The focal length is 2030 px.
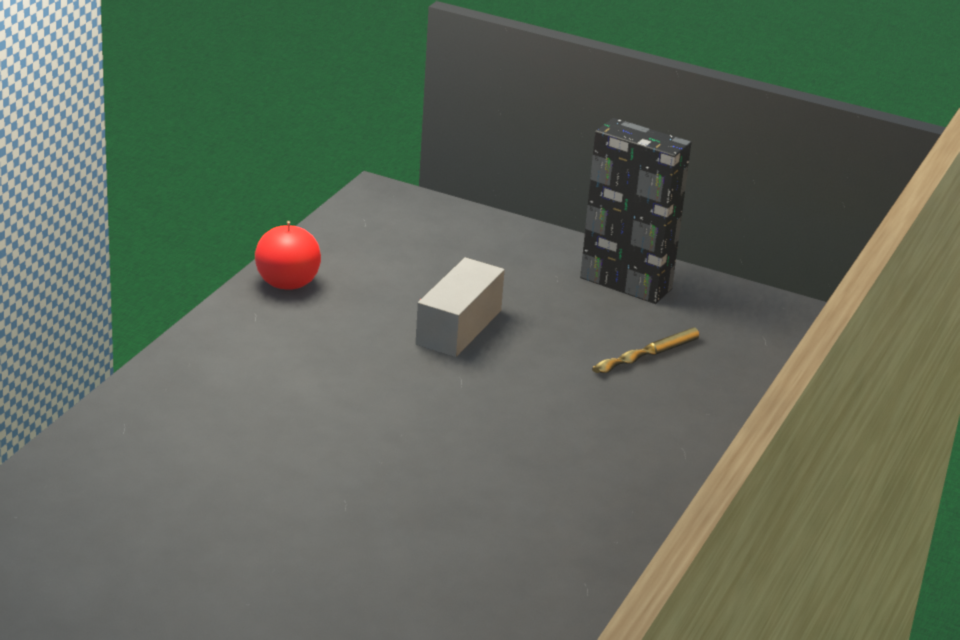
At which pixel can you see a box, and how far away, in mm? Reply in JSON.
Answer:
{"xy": [634, 209], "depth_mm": 1999}

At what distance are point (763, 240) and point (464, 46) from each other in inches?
15.94

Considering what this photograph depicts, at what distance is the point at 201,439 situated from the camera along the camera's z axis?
178.5 centimetres

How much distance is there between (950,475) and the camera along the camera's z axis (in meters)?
3.442

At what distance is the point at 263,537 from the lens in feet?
5.483

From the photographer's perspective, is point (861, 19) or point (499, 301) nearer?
point (499, 301)

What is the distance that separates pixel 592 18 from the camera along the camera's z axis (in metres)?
5.047

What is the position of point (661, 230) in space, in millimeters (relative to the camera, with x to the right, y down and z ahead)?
(178, -88, 1993)

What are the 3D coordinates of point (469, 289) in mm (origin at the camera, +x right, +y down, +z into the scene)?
(-10, -29, 1943)

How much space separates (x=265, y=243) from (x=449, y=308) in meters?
0.207

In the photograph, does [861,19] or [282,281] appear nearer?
[282,281]

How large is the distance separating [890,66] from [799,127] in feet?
9.329

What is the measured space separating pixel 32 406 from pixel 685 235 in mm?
803

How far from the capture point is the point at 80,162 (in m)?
2.370

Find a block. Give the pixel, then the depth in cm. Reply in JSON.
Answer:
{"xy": [459, 307], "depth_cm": 191.3}

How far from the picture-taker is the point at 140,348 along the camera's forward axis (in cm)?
361.9

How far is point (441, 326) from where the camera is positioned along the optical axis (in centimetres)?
191.7

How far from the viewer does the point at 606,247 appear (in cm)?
203.6

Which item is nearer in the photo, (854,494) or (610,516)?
(854,494)
